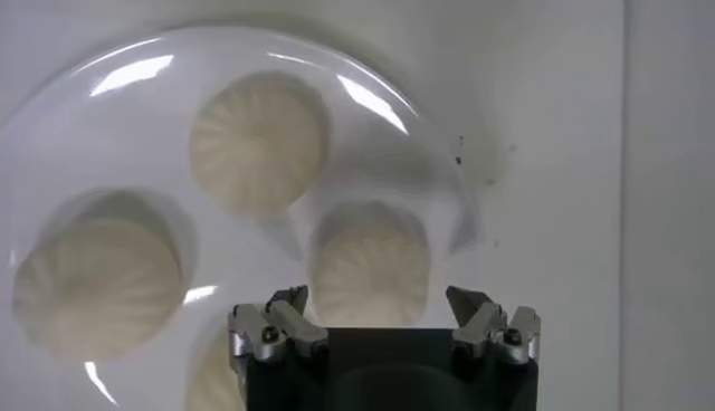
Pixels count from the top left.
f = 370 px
Seen from the camera, the spot at pixel (x=368, y=42) lies at a depth of 26.3 centimetres.
Taking depth into account, the spot at pixel (x=539, y=80) and the spot at pixel (x=117, y=151) are 30.7 centimetres apart.
The spot at pixel (x=539, y=80) is at a depth of 29.1 centimetres.
